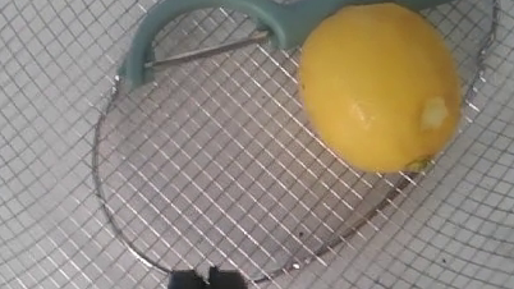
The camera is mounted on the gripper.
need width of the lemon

Around 57mm.

